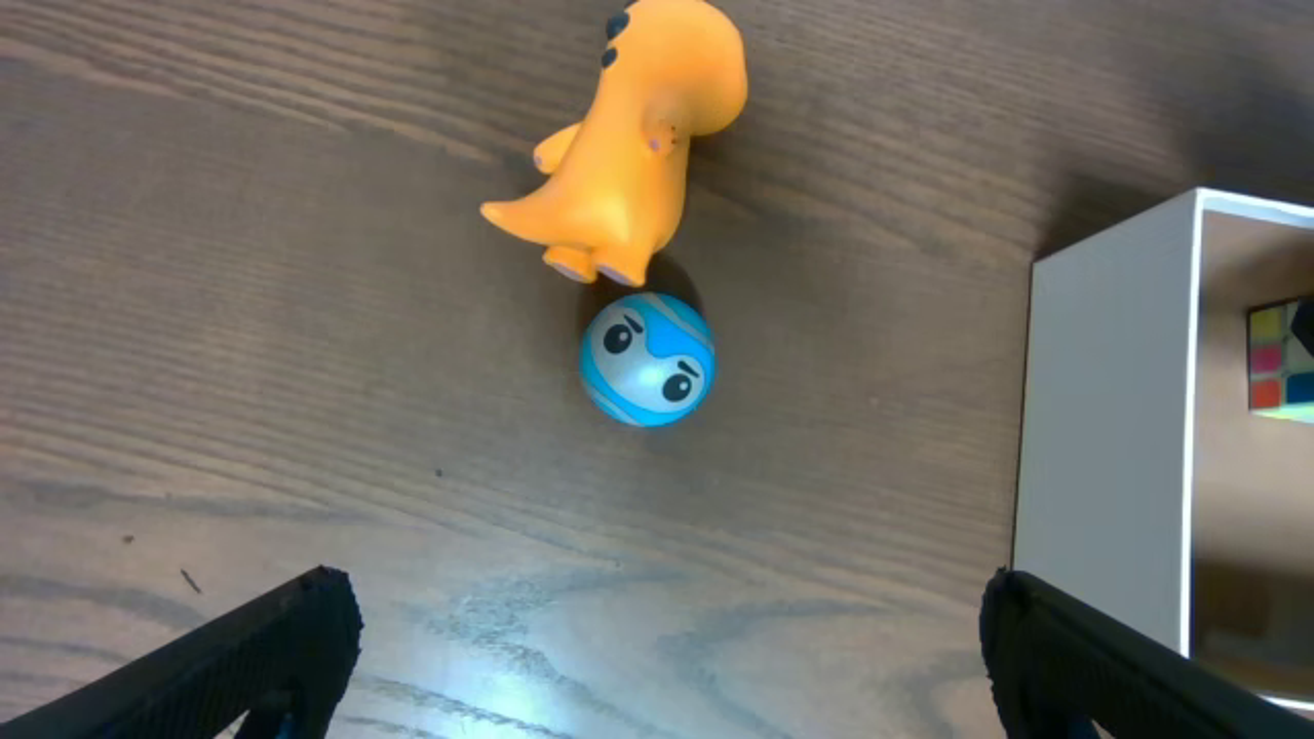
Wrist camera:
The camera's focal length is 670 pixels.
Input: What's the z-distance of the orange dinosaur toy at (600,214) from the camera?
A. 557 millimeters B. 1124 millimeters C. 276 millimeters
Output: C
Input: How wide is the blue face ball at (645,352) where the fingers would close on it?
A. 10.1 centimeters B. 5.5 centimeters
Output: B
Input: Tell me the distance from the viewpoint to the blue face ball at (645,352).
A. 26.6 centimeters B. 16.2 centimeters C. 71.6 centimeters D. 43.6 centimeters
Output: A
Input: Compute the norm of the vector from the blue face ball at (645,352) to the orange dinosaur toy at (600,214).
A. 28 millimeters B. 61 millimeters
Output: B
